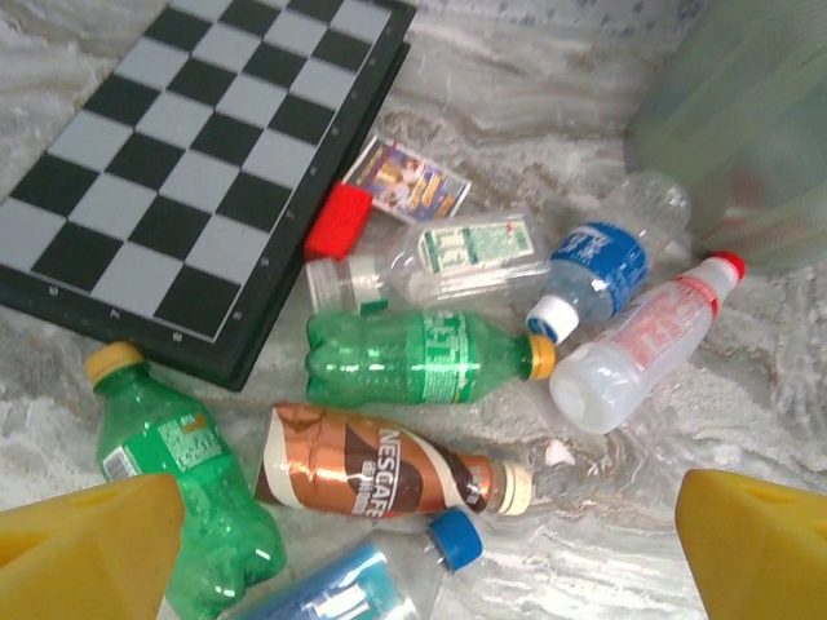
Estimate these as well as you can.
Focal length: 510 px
tool-frame move to the blue-capped bottle at (446,540): right 12 mm, down 165 mm and forward 130 mm
the red cap at (733,264) distance along gripper axis: 315 mm
the chessboard at (194,155) or the yellow cap at (542,357) closer to end-of-arm tool: the yellow cap
forward distance from the fingertips along the approach axis to the red block at (340,220): 285 mm
fingers to the card at (407,181) forward along the gripper's pointing direction: 334 mm
